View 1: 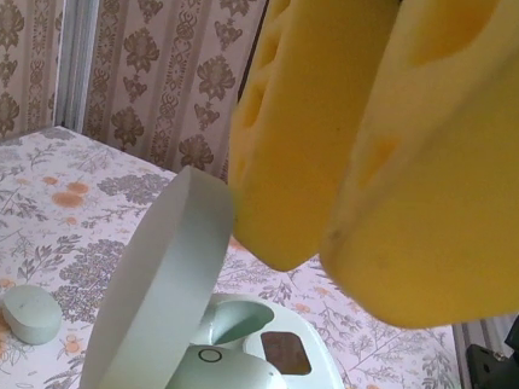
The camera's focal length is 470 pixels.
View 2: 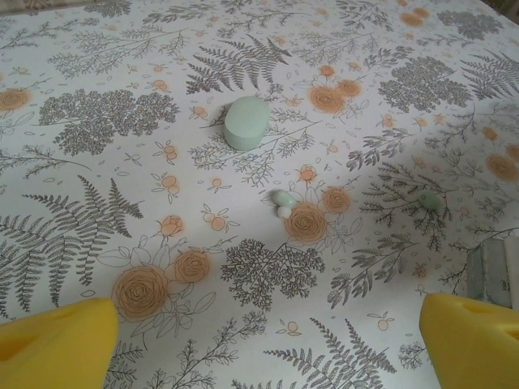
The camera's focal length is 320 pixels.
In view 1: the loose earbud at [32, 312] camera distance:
15.8 inches
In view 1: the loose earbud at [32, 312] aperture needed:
1.7 inches
